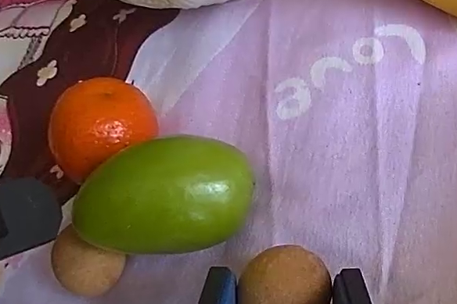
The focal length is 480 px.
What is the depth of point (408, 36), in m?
0.161
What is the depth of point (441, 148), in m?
0.143
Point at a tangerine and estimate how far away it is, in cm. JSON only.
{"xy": [98, 116], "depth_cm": 15.4}
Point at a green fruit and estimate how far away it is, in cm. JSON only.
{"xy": [167, 194], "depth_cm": 13.2}
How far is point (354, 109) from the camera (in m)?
0.155
